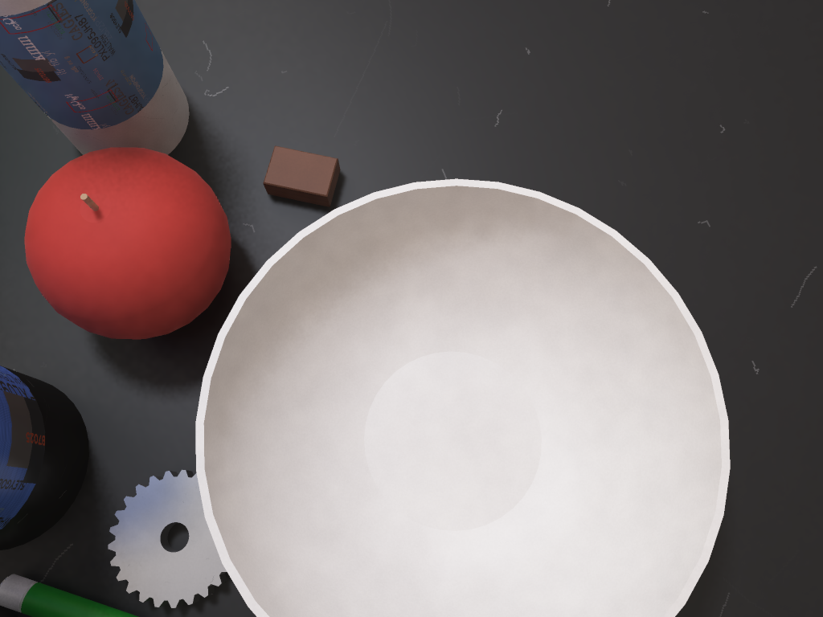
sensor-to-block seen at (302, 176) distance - 34.1 centimeters
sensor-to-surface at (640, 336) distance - 29.4 centimeters
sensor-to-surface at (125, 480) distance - 31.5 centimeters
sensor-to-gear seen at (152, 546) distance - 29.8 centimeters
